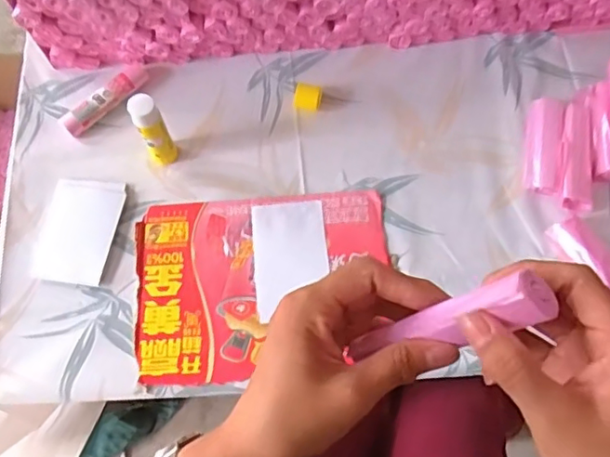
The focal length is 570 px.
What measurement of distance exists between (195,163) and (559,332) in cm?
47.8

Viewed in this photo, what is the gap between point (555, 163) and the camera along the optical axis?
25.60 inches

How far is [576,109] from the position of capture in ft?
2.24

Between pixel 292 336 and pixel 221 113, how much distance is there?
47.6cm

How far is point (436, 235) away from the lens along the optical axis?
650mm

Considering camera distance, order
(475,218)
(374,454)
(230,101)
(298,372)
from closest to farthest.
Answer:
(298,372) < (374,454) < (475,218) < (230,101)

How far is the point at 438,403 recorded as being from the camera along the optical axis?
1.900ft

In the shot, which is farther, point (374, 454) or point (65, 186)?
point (65, 186)

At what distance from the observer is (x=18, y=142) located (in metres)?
0.71

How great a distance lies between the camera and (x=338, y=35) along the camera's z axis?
0.72 m

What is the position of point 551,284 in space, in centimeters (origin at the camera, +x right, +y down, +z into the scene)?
(12.5, 2.8, 29.1)

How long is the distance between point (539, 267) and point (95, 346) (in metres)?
0.48

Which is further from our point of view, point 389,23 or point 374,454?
point 389,23

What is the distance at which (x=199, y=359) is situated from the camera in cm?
59.8

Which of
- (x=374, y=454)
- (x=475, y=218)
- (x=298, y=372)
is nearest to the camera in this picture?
(x=298, y=372)

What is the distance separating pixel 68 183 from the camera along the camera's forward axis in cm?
68.6

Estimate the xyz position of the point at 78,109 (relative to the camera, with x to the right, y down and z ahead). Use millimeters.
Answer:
(-274, -145, 696)

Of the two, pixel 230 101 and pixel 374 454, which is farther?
pixel 230 101

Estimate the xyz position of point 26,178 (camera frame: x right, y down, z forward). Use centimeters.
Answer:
(-33.6, -6.0, 69.4)

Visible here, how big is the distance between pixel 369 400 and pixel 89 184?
0.50m

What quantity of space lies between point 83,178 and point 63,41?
17.0 centimetres

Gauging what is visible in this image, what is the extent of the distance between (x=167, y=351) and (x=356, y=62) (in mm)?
423

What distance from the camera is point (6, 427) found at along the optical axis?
0.62 m
